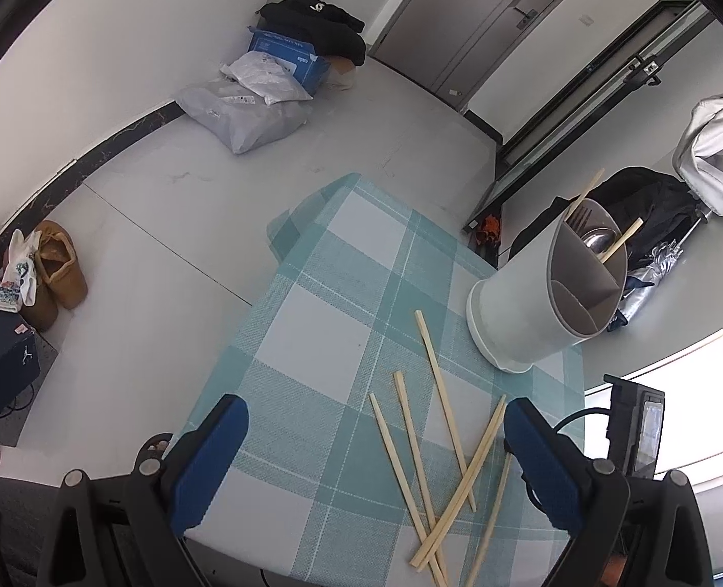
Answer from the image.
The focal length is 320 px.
Ranking the checked tablecloth seen at x=323, y=334 and pixel x=284, y=103 by depth, the farther comes out as pixel x=284, y=103.
The front-to-back separation from pixel x=436, y=333 back to pixel x=204, y=296 is 0.329 metres.
The estimated depth of pixel x=372, y=467 from the camera is 0.201 metres.
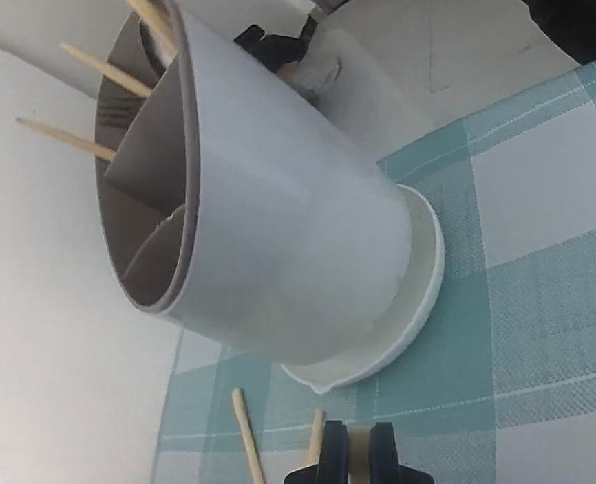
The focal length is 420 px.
Ranking the white divided holder seen at x=279, y=205 and pixel x=402, y=274 by depth, the farther comes out as pixel x=402, y=274.
The estimated depth of pixel x=193, y=338 from the camera is 0.365 metres.
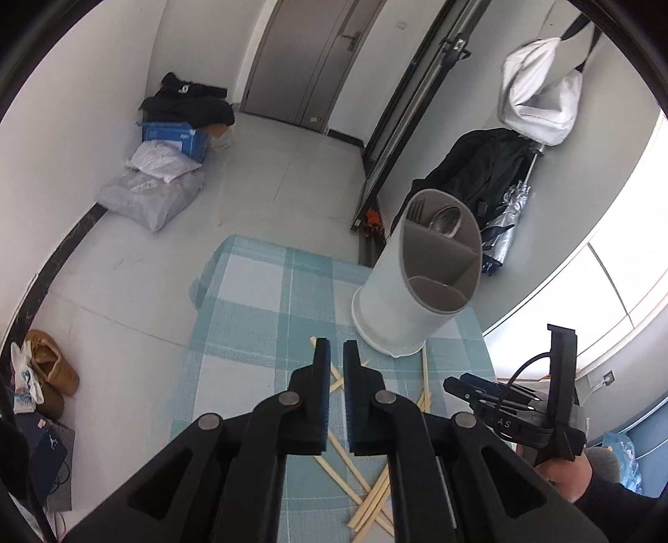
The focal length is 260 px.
Ranking the white utensil holder seen at x=411, y=288 and the spoon seen at x=447, y=219 by depth, the farther comes out as the spoon.
The estimated depth of pixel x=231, y=165 from the camera is 1.234 metres.
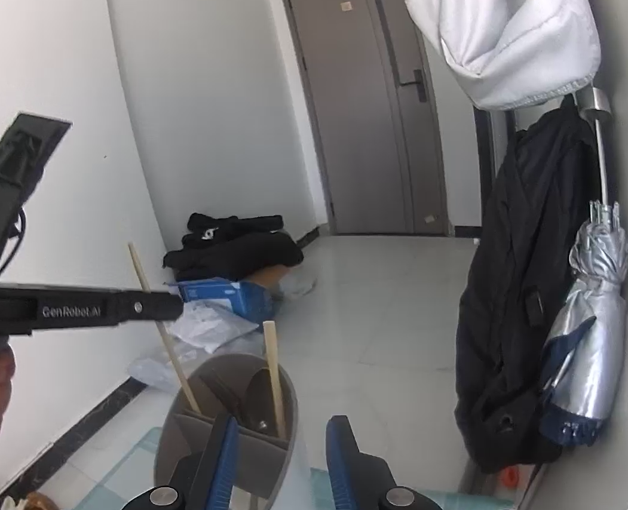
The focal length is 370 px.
Ranking the holder seen at x=226, y=393 and pixel x=162, y=253 by depth, the farther comes out as pixel x=162, y=253.
The estimated depth of the dark spoon seen at x=259, y=393 from the camera is 0.233 metres.
